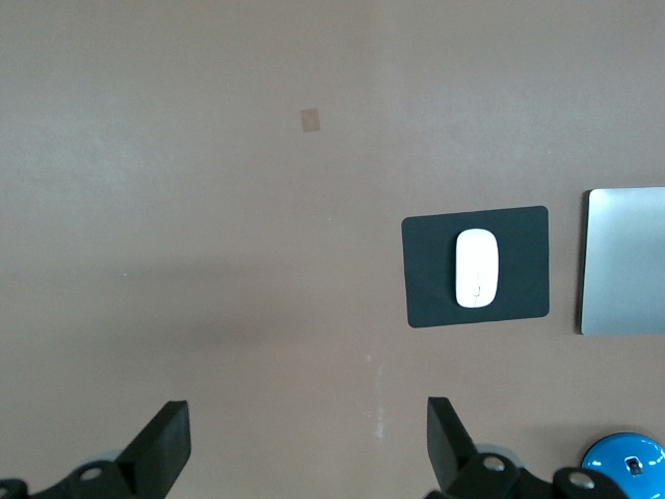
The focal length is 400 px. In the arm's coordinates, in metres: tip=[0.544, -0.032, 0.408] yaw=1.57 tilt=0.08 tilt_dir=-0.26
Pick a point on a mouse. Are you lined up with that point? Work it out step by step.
Mouse: at (476, 254)
Going straight down, the gripper lands at: (334, 250)
Offset right in the picture ~ 0.196 m
Offset up in the picture ~ -0.006 m
Picture right, in the arm's axes = (cos(yaw), sin(yaw)) = (cos(1.57), sin(1.57)) = (0.001, 1.000)
Picture up, in the arm's axes = (-sin(yaw), cos(yaw)) = (-1.000, 0.001)
Move = offset right * picture right + offset up * picture up = 0.196 * (0.001, 1.000) + (-0.006) * (-1.000, 0.001) = (0.006, 0.196) m
New position = tip + move = (0.544, -0.032) + (0.006, 0.196) = (0.550, 0.164) m
Distance to move = sqrt(0.006**2 + 0.196**2) = 0.196 m
Lined up (within 0.02 m)? 0.196 >= 0.02, so no
